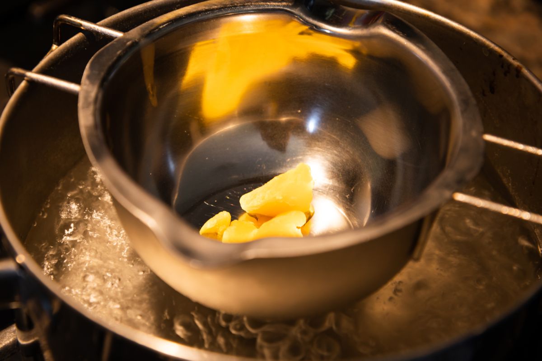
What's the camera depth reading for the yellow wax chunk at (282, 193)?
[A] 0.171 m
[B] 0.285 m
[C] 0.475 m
B
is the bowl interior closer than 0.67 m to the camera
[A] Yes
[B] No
A
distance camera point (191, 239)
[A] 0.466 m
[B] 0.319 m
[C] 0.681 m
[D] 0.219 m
D
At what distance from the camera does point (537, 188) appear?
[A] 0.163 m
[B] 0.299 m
B
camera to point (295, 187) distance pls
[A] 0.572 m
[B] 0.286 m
B
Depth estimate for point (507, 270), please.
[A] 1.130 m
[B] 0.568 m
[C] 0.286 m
C
